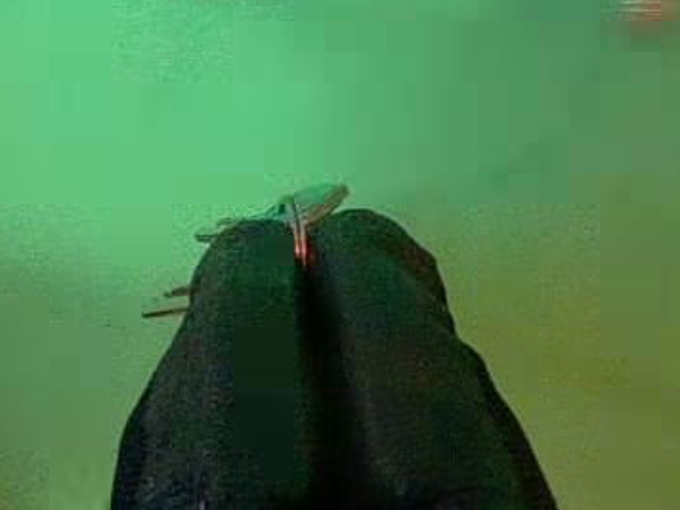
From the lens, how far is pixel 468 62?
126 mm

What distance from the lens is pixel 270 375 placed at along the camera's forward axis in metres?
0.068

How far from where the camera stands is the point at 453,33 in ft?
0.411

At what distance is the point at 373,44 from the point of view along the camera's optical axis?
134 mm

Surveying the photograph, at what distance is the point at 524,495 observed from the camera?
66mm

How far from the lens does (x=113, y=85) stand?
173 millimetres

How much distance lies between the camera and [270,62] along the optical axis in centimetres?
14.7

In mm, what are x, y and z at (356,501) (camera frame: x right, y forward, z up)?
(1, 65, -19)

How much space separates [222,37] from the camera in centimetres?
15.0

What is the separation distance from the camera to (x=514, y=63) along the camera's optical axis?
122mm
